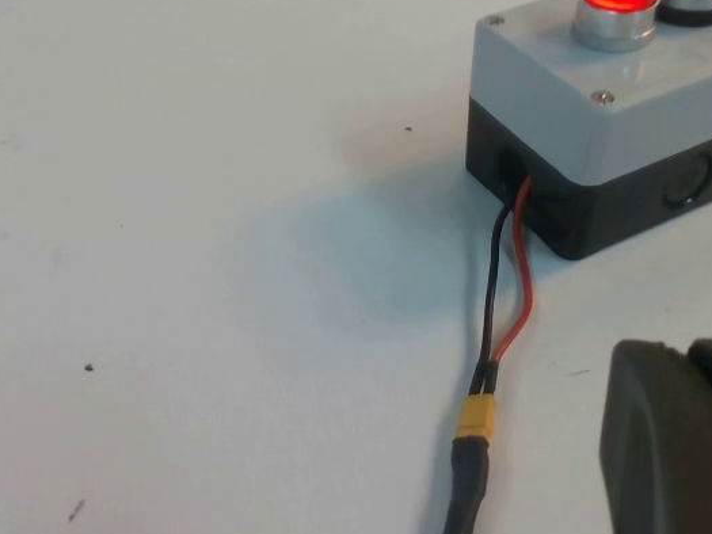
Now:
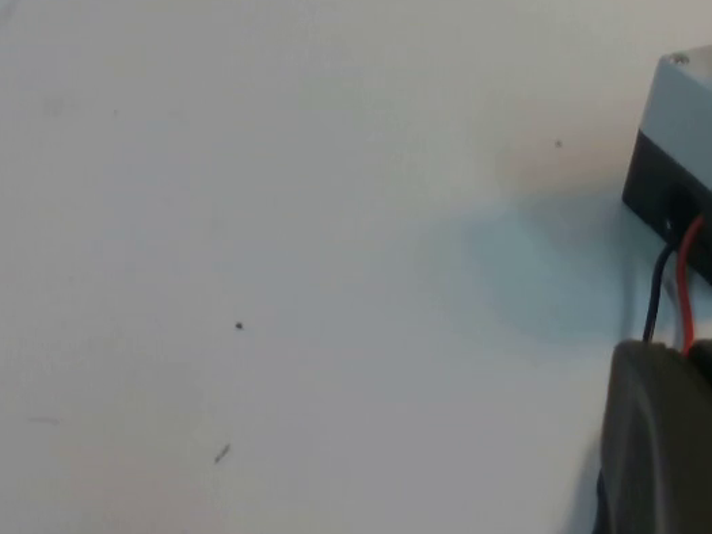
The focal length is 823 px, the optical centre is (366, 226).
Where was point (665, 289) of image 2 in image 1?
[504, 252]
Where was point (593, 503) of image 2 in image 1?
[443, 480]
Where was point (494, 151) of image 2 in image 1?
[335, 132]
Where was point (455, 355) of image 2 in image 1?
[301, 348]
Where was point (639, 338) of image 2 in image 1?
[483, 305]
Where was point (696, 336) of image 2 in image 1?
[537, 296]
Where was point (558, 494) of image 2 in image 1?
[408, 476]
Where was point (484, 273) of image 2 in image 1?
[329, 258]
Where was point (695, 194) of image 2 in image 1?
[522, 155]
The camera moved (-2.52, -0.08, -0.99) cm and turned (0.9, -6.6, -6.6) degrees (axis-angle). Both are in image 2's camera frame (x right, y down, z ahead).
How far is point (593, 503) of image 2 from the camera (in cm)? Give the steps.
In image 1: (443, 480)
Lens distortion: small
Without the rotation = (443, 480) rotated by (-0.9, 6.6, 6.6) degrees = (509, 511)
Disparity in x = 509 - 593 = -84 px
Pixels from centre = 509 - 366 = 143 px
Depth = (focal length × move right - pixels from centre × move ahead) / disparity = (823 × (-2.52) - 143 × (-0.99)) / (-84) = (-2073.96 - (-141.57)) / (-84) = -1932.39 / (-84) = 23.0 cm
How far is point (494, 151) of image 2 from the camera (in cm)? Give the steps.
In image 1: (335, 132)
Lens distortion: small
Without the rotation = (335, 132) rotated by (-0.9, 6.6, 6.6) degrees = (440, 147)
Disparity in x = 440 - 494 = -54 px
Pixels from centre = 440 - 366 = 74 px
Depth = (focal length × move right - pixels from centre × move ahead) / disparity = (823 × (-2.52) - 74 × (-0.99)) / (-54) = (-2073.96 - (-73.26)) / (-54) = -2000.7 / (-54) = 37.1 cm
